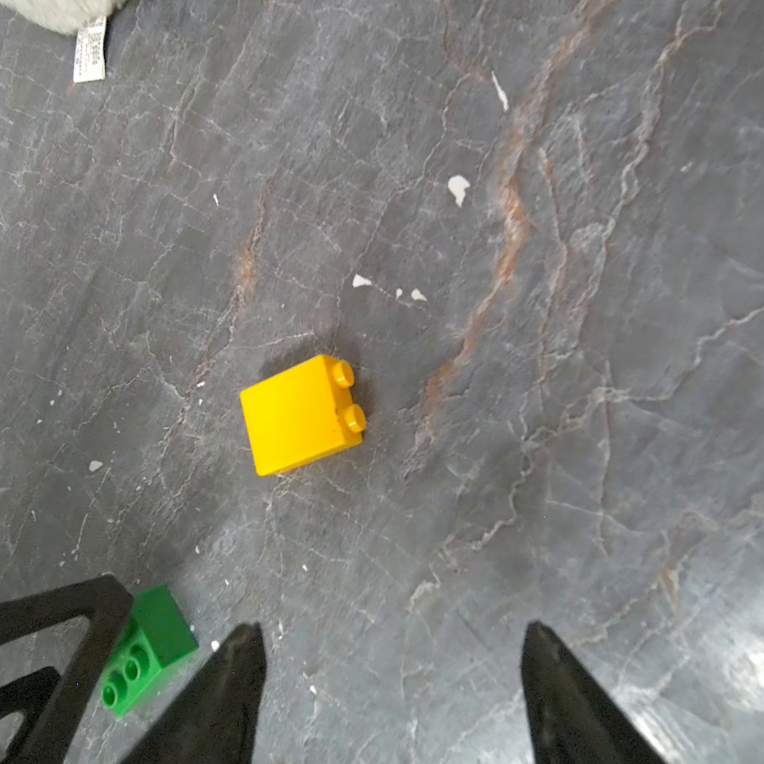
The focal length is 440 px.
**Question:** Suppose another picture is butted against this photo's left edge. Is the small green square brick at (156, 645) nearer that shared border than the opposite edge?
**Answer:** yes

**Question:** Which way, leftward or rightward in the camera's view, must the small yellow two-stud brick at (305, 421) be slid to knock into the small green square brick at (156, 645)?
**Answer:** leftward

